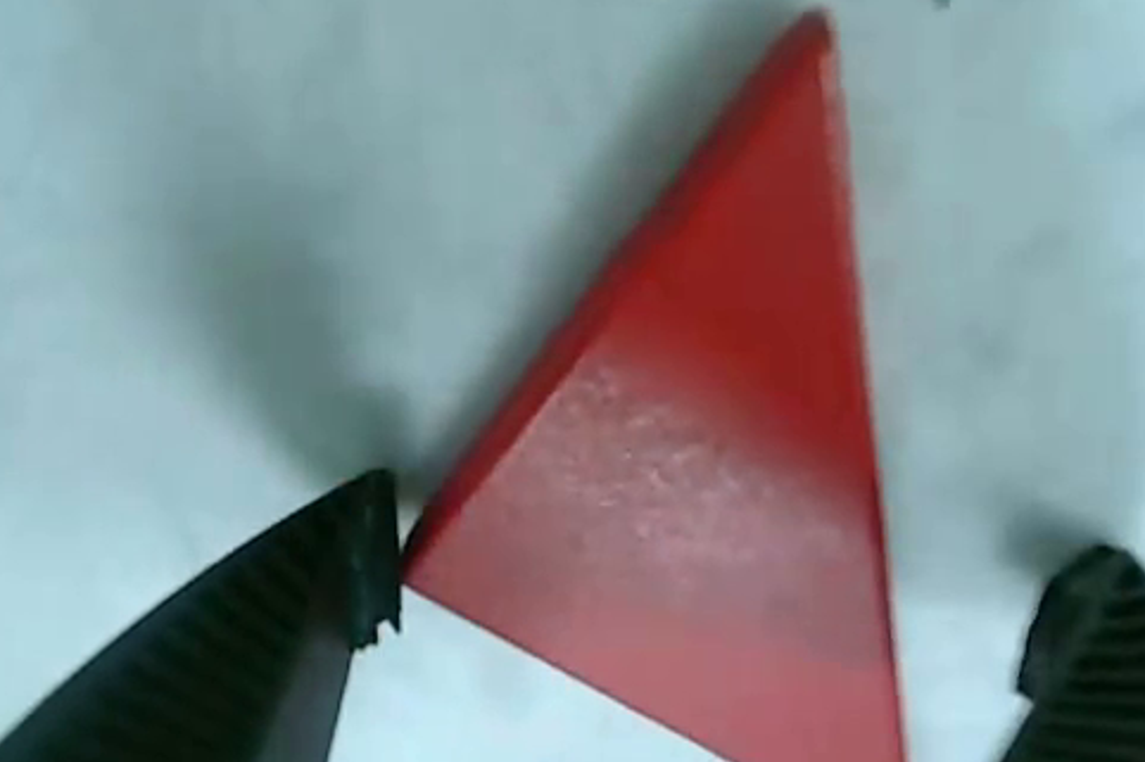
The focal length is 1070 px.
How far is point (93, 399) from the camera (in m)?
0.117
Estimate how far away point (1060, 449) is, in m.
0.101
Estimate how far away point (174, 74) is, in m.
0.097
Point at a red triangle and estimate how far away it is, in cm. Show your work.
Position in the image: (656, 521)
Opposite edges: (458, 466), (867, 426)
Size in the image = √((867 - 458)² + (466 - 426)²) = 411 px
Actual size ≈ 4.0 cm
Distance from the camera = focal length · actual size / size in the image = 1070 · 4.0 / 411 = 10.4 cm
